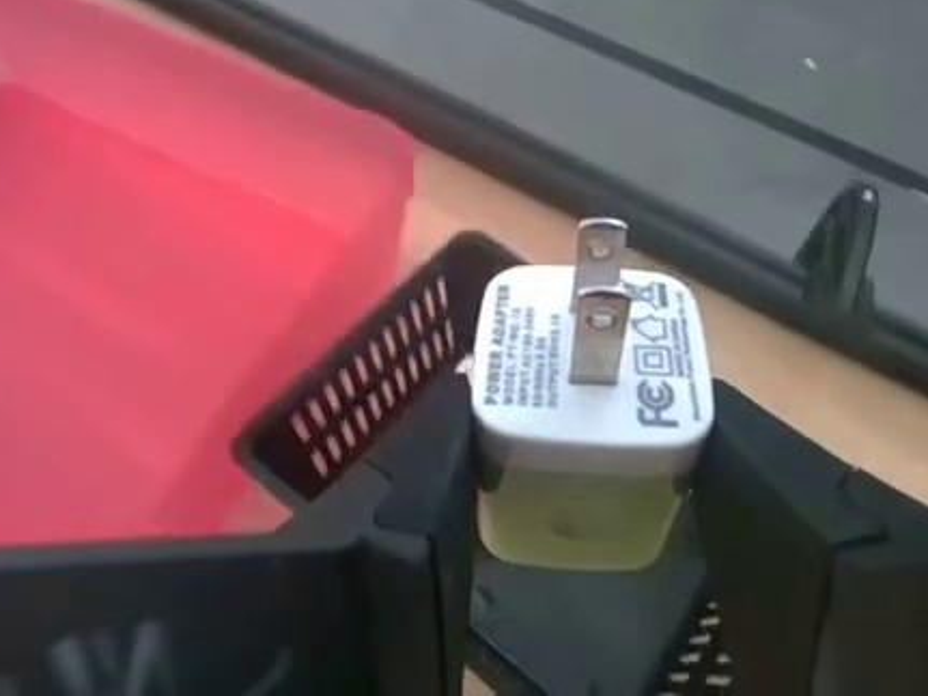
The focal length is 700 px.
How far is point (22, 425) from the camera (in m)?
0.245
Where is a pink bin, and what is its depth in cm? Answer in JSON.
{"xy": [117, 203], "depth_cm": 30.2}
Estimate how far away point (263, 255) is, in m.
0.295
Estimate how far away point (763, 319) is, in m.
0.308
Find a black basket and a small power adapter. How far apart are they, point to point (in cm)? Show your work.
Black basket: at (575, 632), depth ≈ 22.5 cm
Small power adapter: at (591, 376), depth ≈ 9.2 cm
Gap across the image ≈ 9.6 cm
Depth gap = 22.5 − 9.2 = 13.3 cm
Total distance = √(gap across the image² + depth gap²) = √(9.6² + 13.3²) = 16.4 cm
